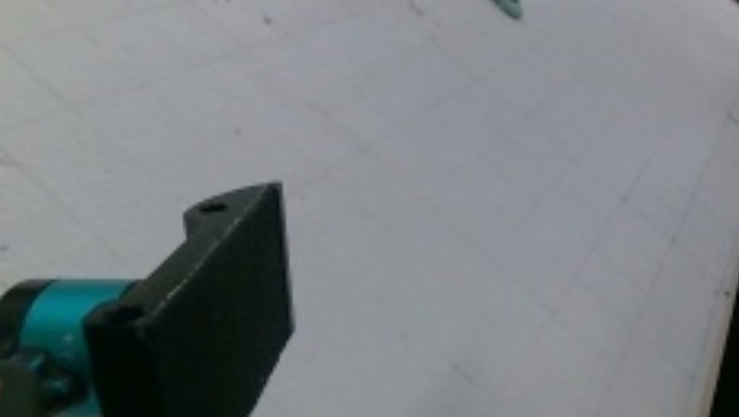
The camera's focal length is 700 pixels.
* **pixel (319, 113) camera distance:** 21.3 centimeters.
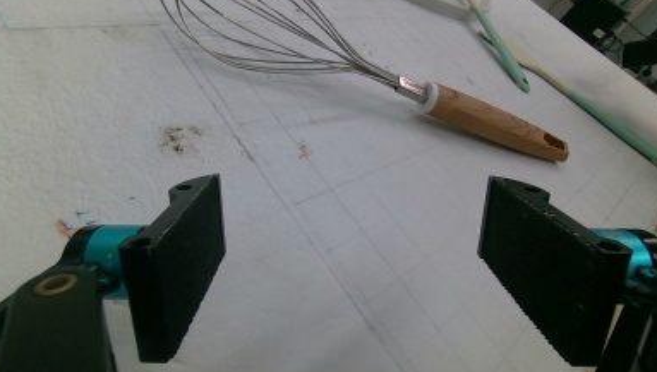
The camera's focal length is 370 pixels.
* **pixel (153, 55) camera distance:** 17.6 centimeters.
